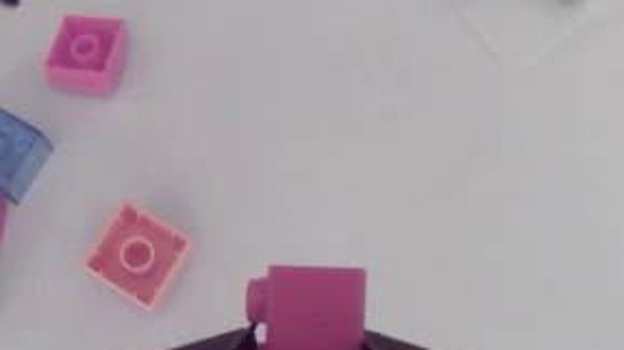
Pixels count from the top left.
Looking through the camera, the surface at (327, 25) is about 258 mm away.
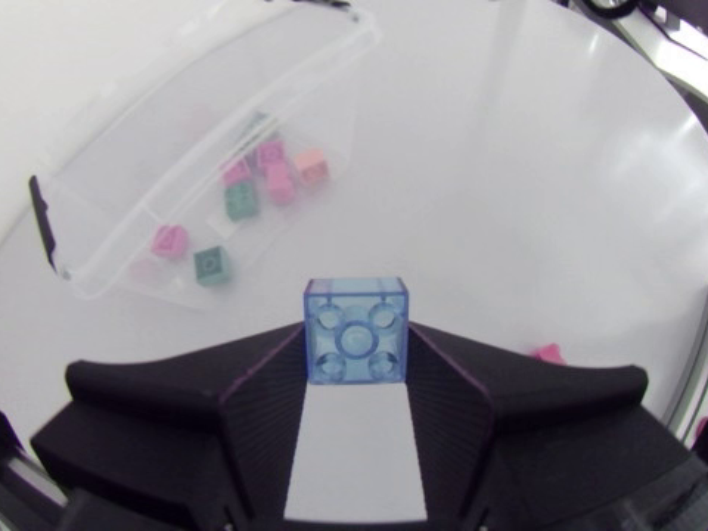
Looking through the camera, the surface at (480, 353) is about 69 mm away.
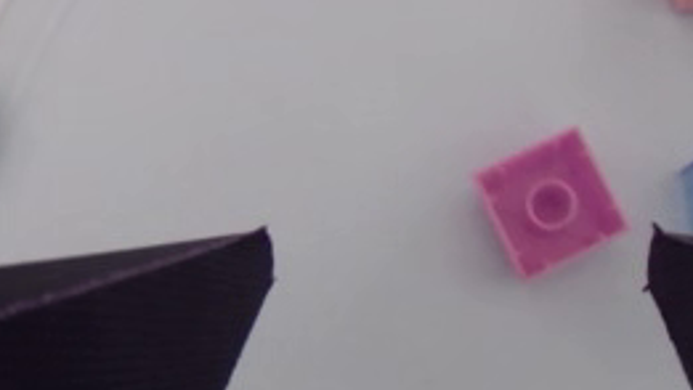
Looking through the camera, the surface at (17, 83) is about 227 mm away.
